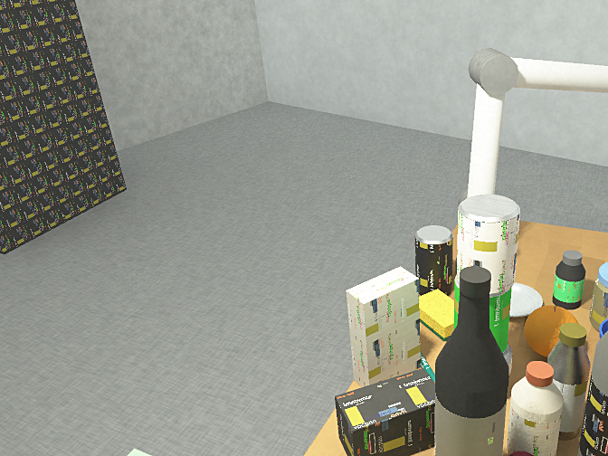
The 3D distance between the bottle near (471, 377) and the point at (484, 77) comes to 50 cm.
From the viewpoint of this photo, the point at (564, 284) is 93 cm away.
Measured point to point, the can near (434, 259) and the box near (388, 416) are 36 cm apart.
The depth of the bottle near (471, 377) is 56 cm.
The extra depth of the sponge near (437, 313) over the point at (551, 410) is 29 cm.
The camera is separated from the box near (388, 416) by 69 cm.
